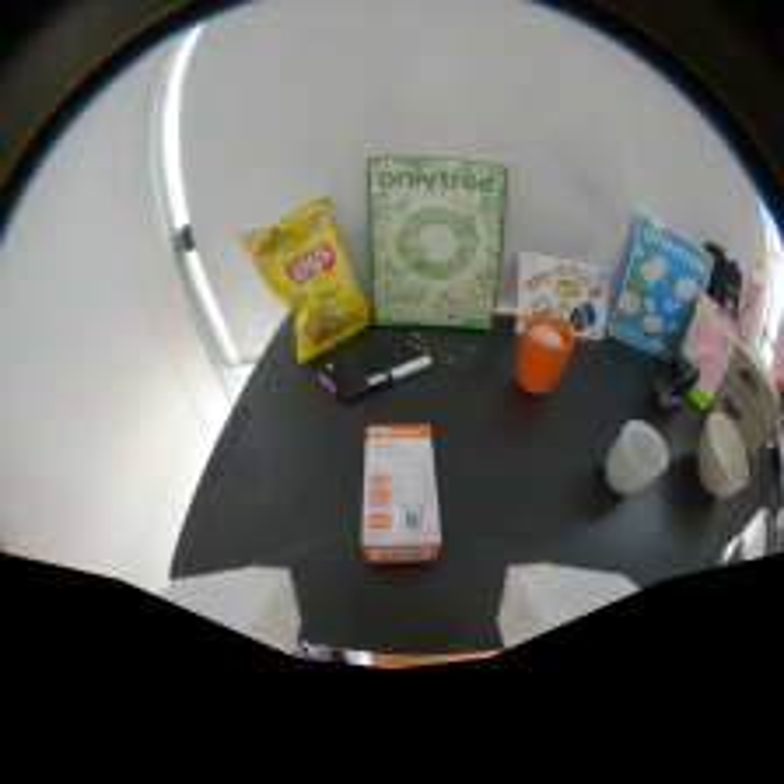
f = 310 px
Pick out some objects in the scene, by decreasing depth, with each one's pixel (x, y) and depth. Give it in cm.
1. marker pen set: [390, 362], 43.8 cm
2. yellow chip bag: [302, 260], 40.6 cm
3. green onlytree box: [435, 222], 40.5 cm
4. orange cup: [537, 369], 36.9 cm
5. white cup: [638, 453], 27.9 cm
6. light bulb box: [400, 523], 22.4 cm

